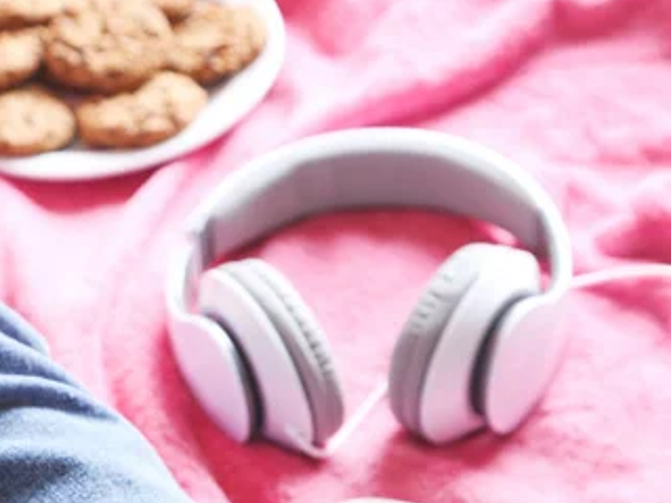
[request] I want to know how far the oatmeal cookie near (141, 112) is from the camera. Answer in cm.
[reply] 102.1 cm
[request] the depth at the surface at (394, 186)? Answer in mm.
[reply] 974 mm
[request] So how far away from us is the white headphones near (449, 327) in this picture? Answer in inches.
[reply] 33.2 in
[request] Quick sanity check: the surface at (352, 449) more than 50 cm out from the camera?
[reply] yes
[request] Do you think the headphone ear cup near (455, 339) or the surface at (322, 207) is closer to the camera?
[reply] the headphone ear cup near (455, 339)
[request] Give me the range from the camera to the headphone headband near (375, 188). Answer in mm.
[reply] 978 mm
